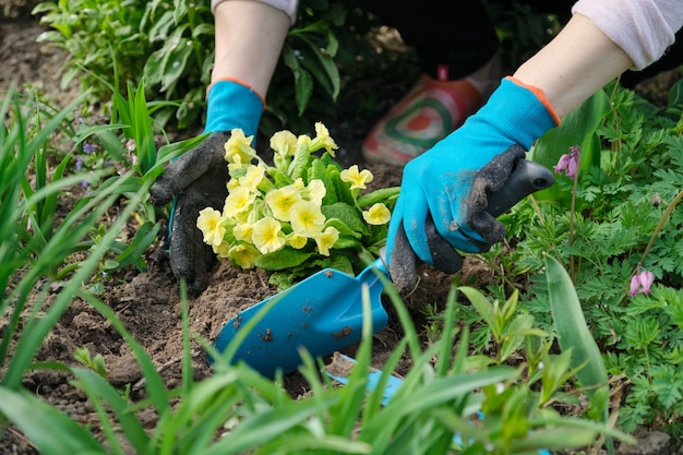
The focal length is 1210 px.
- Check whether the primrose plant measures more than 12 centimeters from side to side. (Y/N)
- Y
- Work out how far the long green leaf at pixel column 574, row 330 is from the camera's viewpoint.
- approx. 84.5 centimeters
- Give me a length estimate for the blue plastic trowel.
- approx. 29.3 centimeters
- Checking: how far is the blue gardening glove at pixel column 204, row 179 from my camera right now?
- approx. 105.9 centimeters
